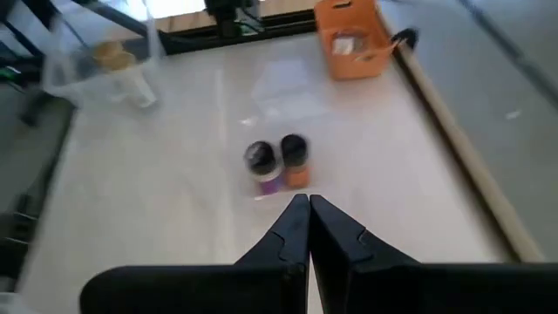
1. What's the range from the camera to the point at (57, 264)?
That's 0.448 m.
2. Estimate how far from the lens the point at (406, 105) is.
Close to 0.574 m.
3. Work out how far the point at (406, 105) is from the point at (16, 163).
Around 0.826 m, point to point.
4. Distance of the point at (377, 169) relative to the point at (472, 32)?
Close to 2.112 m.
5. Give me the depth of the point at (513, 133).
Its depth is about 1.521 m.
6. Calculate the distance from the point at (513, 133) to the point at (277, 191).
~1.638 m
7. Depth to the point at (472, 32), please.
It's roughly 1.996 m from the lens.
